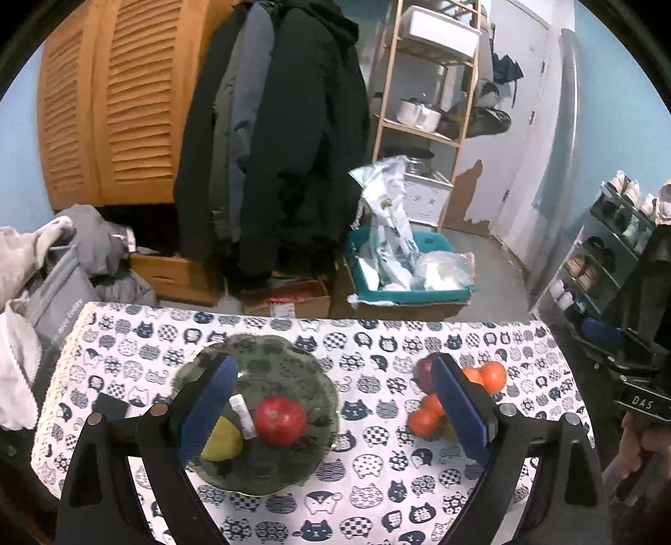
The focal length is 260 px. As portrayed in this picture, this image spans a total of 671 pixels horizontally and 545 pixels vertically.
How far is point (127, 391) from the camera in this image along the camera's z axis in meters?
0.296

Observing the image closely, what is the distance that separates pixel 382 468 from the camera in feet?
0.898

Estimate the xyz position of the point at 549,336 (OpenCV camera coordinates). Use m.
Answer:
(0.575, 0.165, 0.506)

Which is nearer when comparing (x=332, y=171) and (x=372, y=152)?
(x=332, y=171)

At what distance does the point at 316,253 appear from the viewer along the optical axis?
0.829m

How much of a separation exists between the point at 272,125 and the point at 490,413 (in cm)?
56.3

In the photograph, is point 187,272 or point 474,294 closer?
point 187,272

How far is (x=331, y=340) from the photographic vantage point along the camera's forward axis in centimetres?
44.0

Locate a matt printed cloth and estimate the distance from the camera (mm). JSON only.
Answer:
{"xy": [377, 467], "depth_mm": 275}

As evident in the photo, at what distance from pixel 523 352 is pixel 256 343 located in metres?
0.604

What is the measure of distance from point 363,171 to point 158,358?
0.556 metres

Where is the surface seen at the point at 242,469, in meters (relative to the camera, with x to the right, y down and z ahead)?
(-0.127, 0.268, 0.262)

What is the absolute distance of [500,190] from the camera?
5.345ft

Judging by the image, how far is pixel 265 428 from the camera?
0.273 metres

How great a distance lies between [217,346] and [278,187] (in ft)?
1.110

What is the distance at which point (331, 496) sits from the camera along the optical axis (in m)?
0.245

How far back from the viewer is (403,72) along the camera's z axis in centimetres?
79.7
